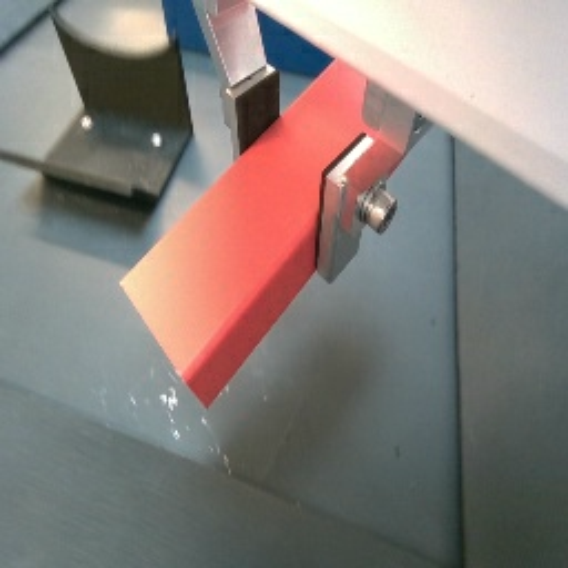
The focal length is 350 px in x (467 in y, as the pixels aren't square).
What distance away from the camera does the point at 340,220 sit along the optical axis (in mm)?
111

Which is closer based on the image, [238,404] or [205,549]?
[205,549]

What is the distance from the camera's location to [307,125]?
0.453 feet

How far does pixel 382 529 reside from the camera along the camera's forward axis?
191 mm

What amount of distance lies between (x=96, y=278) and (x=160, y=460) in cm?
13.1

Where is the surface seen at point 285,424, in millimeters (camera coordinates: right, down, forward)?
(5, 67, 217)

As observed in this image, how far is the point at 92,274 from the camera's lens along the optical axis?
26.9 centimetres

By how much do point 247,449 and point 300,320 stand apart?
0.077 meters

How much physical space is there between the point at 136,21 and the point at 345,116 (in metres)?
0.433

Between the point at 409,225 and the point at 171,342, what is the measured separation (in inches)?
9.58

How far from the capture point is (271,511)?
0.180 m

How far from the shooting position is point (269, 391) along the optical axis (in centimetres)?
22.7

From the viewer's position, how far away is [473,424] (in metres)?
0.202

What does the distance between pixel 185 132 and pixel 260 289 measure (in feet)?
0.874

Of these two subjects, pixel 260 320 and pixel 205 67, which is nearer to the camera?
pixel 260 320

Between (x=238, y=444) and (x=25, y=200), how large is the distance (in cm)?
25.6

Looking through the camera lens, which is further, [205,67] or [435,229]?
[205,67]

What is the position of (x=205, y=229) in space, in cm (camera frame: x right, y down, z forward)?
(-2.5, -1.4, 11.8)

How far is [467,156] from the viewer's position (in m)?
0.309

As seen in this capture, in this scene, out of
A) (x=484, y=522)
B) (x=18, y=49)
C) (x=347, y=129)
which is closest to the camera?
(x=347, y=129)

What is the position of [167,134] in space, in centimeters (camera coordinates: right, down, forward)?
(-10.7, -10.9, 33.5)

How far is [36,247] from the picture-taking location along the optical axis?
28.1cm

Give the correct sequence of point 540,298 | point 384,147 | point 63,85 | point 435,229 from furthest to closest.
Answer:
point 63,85, point 435,229, point 540,298, point 384,147
